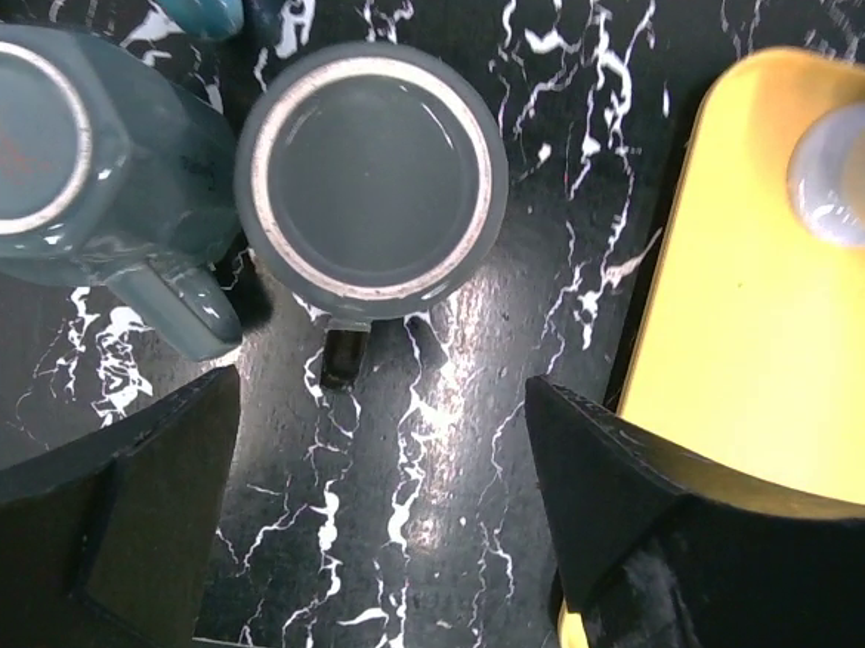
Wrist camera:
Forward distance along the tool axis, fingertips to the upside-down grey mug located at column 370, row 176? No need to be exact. I'd say 6 centimetres.
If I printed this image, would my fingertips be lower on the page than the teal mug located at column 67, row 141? Yes.
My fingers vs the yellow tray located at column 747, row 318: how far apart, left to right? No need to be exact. 17 centimetres right, approximately.
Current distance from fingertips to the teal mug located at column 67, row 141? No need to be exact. The fingertips are 10 centimetres from the teal mug located at column 67, row 141.
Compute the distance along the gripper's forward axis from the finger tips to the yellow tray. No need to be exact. Approximately 9 centimetres.
